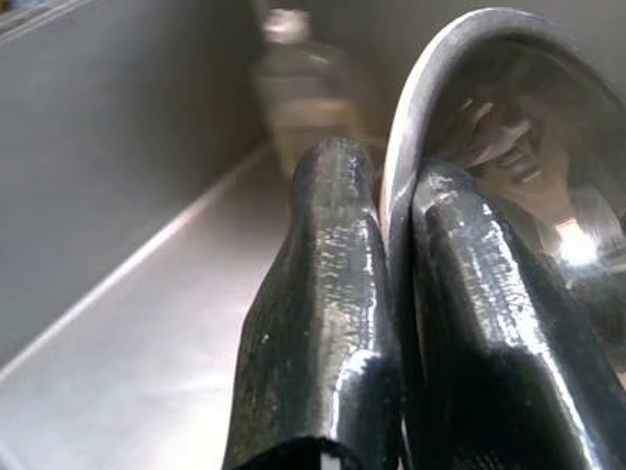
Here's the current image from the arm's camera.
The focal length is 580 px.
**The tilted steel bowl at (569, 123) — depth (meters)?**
It's about 0.165 meters away.

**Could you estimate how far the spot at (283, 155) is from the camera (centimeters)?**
Maybe 53.3 centimeters.

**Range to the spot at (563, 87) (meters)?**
Approximately 0.156 meters.

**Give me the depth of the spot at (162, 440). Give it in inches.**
Close to 14.7 inches.

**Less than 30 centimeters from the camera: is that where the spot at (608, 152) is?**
Yes.

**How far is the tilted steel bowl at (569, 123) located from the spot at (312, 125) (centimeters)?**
It's about 33.6 centimeters.

